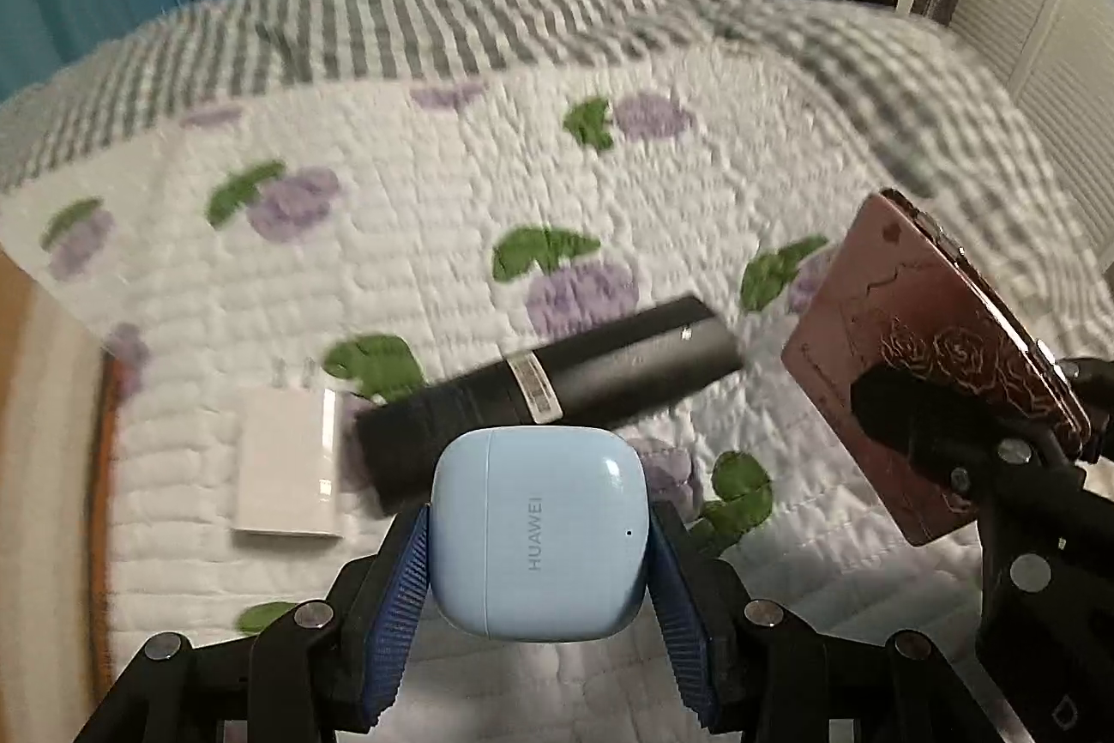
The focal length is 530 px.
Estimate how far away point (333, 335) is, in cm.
20.6
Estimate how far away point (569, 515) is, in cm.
10.5
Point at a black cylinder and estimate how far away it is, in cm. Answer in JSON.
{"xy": [557, 386], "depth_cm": 18.8}
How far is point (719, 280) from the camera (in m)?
0.22
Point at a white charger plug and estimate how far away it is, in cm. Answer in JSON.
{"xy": [291, 476], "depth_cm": 16.8}
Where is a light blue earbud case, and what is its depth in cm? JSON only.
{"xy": [544, 532], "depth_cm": 10.4}
